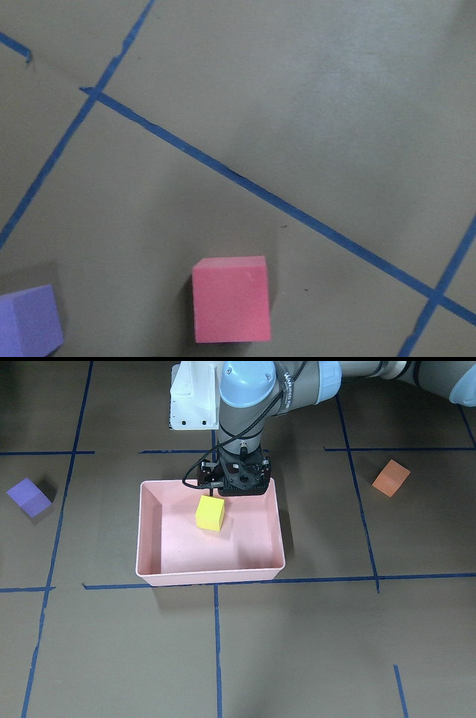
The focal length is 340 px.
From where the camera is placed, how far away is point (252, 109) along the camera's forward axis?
0.357m

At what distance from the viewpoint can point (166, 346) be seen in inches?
13.33

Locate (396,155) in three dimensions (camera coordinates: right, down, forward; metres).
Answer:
(0.158, -0.022, 0.345)

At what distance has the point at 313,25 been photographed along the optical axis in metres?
0.362

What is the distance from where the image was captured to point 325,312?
0.334m

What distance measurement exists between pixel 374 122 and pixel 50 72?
1.143 feet

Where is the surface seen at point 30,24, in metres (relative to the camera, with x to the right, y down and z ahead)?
(-0.231, -0.170, 0.379)

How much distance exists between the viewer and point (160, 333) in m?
0.340

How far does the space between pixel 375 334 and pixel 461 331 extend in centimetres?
8.1

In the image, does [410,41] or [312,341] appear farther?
[410,41]

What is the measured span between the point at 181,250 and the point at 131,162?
10.5cm

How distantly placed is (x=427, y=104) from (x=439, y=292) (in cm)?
18.6

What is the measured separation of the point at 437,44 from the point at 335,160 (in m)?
0.161

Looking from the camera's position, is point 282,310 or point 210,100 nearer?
point 282,310

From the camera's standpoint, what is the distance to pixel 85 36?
374mm

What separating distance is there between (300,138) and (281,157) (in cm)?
2.7

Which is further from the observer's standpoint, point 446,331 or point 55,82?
point 55,82

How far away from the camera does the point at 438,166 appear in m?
0.342

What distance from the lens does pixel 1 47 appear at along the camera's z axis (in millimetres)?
377

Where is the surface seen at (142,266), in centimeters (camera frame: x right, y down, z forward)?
(-9.7, 8.9, 34.7)

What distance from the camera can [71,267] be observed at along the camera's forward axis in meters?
0.350
